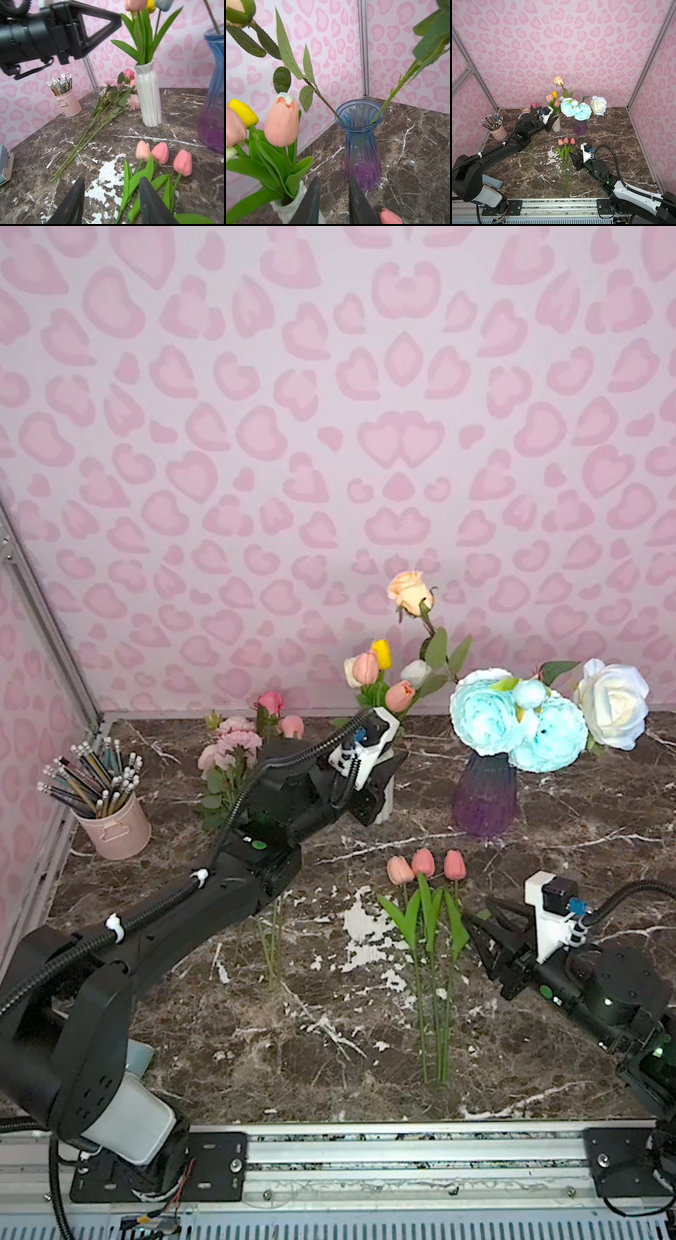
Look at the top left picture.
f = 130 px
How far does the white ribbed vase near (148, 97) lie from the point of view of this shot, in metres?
0.35
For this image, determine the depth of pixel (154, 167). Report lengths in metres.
0.27
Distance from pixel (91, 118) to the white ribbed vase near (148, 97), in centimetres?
29
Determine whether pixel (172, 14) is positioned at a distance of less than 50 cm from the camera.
Yes
